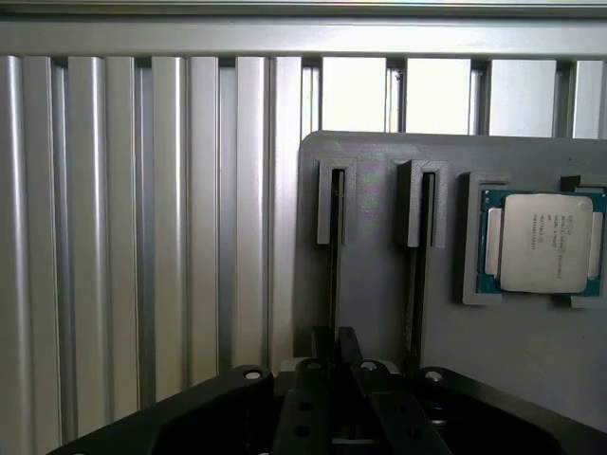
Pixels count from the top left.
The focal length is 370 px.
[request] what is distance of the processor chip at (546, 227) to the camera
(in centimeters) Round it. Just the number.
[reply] 16
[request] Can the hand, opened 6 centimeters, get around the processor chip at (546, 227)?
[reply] yes
